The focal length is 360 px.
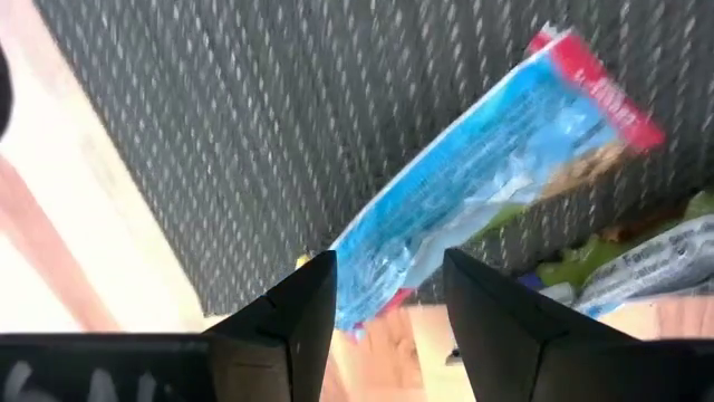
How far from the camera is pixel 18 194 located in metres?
0.187

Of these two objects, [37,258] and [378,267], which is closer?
[378,267]

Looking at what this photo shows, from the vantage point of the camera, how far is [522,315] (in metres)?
0.066

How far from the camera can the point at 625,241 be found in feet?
0.391

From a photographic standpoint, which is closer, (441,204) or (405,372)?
(441,204)

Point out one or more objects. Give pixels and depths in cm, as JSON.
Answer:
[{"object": "blue granola bar", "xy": [491, 168], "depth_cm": 11.0}]

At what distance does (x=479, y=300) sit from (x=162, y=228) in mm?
155

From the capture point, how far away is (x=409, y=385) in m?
0.189

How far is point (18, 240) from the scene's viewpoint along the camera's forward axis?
0.672 ft

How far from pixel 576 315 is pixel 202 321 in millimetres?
193

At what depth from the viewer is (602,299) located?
118 millimetres

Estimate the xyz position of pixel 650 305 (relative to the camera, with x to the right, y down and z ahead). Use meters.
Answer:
(0.110, 0.038, 0.135)

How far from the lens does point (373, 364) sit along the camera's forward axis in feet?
0.615

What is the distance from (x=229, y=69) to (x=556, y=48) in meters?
0.106

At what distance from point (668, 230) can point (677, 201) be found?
18 mm

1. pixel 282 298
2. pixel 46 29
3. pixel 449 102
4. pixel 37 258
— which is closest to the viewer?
pixel 282 298

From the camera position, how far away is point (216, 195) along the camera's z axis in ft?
0.517

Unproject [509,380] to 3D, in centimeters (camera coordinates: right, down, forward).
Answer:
(2.9, 3.4, 6.9)
